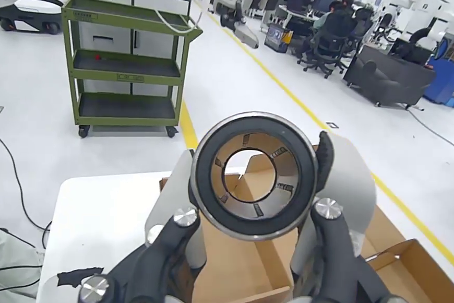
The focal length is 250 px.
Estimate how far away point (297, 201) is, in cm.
10.2
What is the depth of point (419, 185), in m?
2.107
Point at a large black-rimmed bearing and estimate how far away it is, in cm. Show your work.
Pixel: (268, 217)
Edge pixels: (242, 239), (266, 113)
Size in pixels = sqrt((266 - 242)**2 + (239 - 113)**2) = 128 px
Real size ~ 5.3 cm
Depth = focal length * real size / size in pixels = 250 * 5.3 / 128 = 10.4 cm
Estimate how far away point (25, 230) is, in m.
1.045
